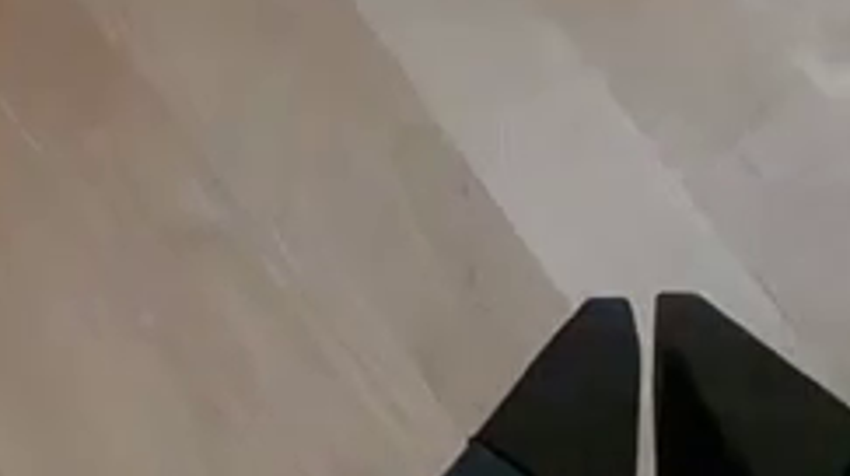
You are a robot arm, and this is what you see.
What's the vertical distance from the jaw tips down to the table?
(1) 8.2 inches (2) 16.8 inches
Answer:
(1) 8.2 inches
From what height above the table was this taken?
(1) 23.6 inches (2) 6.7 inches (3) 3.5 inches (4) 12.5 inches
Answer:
(4) 12.5 inches
